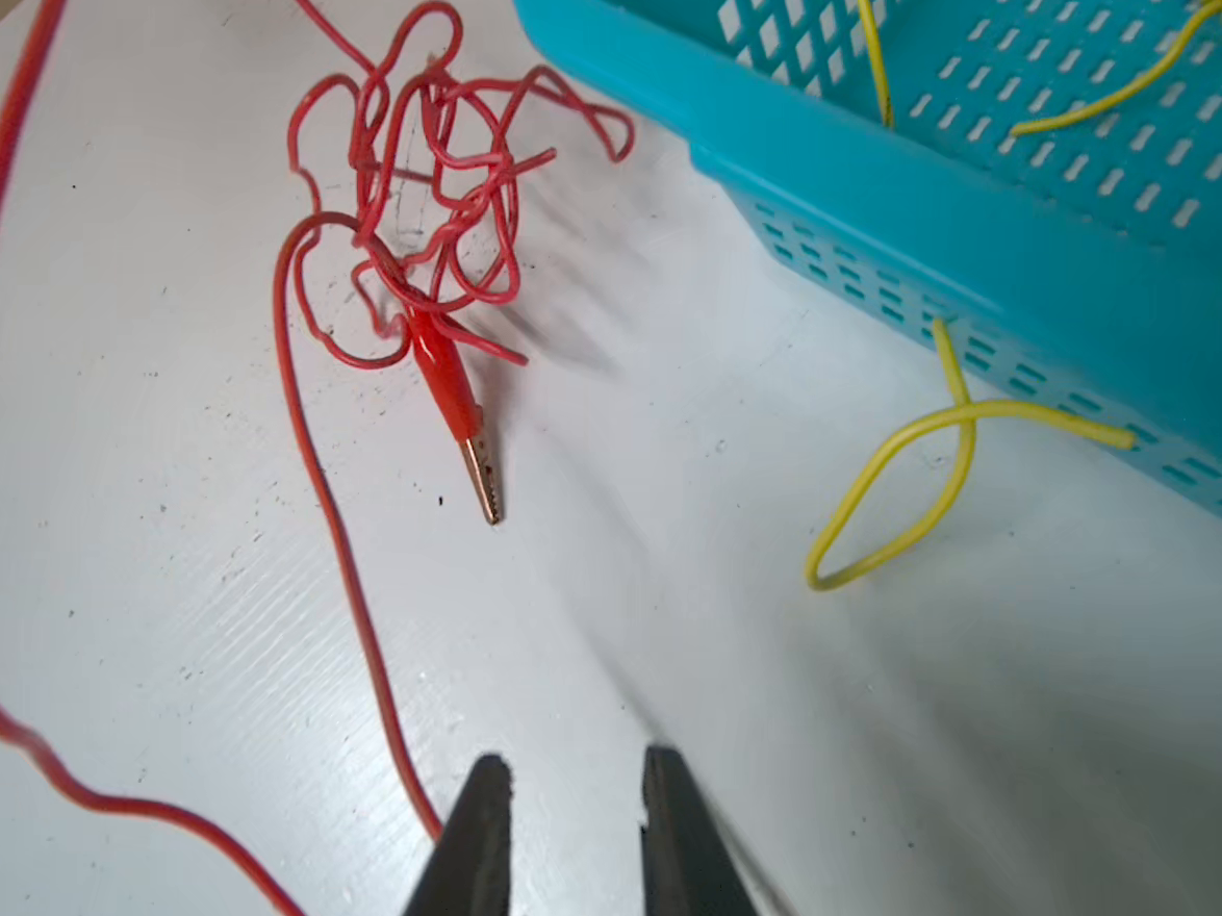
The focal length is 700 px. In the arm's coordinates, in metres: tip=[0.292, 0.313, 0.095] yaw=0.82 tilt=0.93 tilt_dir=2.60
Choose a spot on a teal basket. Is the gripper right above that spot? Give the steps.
Teal basket: at (586, 46)
Where the gripper would land: (660, 766)
Error right in the picture ≈ 0.009 m, after correcting for the viewing angle (in raw pixels, the point is left of the landing spot)
Error up in the picture ≈ 0.104 m
Picture right, in the arm's axes = (cos(yaw), sin(yaw)) = (cos(0.82), sin(0.82)) = (0.682, 0.731)
Picture up, in the arm's axes = (-sin(yaw), cos(yaw)) = (-0.731, 0.682)
Move = error right × picture right + error up × picture up = 0.009 × (0.682, 0.731) + 0.104 × (-0.731, 0.682) = (-0.070, 0.078) m
Target = tip + move = (0.292, 0.313) + (-0.070, 0.078) = (0.222, 0.391) m
Distance to move = √((-0.070)² + 0.078²) = 0.105 m
Lined up (within 0.02 m)? 0.105 ≥ 0.02, so no
